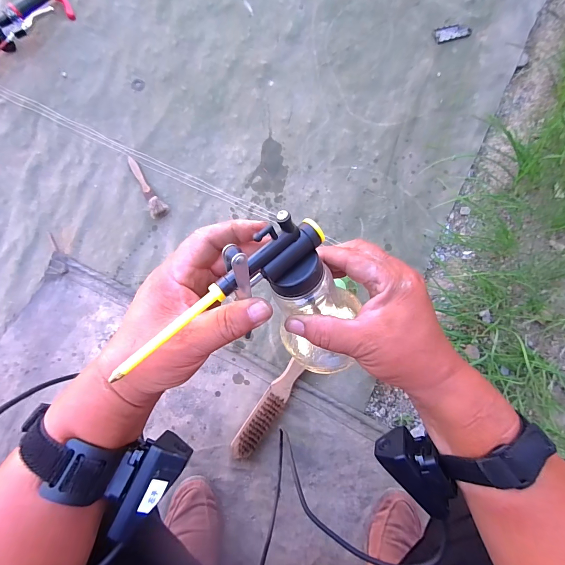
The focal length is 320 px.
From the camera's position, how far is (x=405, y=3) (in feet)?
2.362

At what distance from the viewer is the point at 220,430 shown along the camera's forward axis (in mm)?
615

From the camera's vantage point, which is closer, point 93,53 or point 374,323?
point 374,323

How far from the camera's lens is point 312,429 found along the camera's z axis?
2.016 ft

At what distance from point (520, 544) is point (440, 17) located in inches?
37.34

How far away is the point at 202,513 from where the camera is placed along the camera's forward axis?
56.8 centimetres

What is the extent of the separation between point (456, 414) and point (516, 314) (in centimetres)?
53.9

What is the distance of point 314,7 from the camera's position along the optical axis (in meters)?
0.727

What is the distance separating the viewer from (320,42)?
0.721 meters

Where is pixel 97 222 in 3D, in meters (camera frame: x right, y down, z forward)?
(-0.394, -0.128, 0.681)

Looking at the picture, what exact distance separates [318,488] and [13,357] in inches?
26.07

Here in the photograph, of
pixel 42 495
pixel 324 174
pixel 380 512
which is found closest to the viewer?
pixel 42 495

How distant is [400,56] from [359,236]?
426mm

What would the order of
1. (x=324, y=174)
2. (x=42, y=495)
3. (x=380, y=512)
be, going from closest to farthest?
(x=42, y=495), (x=380, y=512), (x=324, y=174)

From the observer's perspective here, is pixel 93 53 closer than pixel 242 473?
No

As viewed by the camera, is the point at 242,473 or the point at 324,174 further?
the point at 324,174

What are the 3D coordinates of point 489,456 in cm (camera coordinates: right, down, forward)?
(14.1, 11.8, 21.7)

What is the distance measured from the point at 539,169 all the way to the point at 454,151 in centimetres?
16.9

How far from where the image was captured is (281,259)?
215mm

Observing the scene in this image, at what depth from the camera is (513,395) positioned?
21.42 inches

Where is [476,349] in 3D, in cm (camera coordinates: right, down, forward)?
(36.8, 12.7, 60.3)

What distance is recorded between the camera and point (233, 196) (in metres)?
0.688

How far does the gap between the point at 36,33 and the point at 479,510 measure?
1098 mm
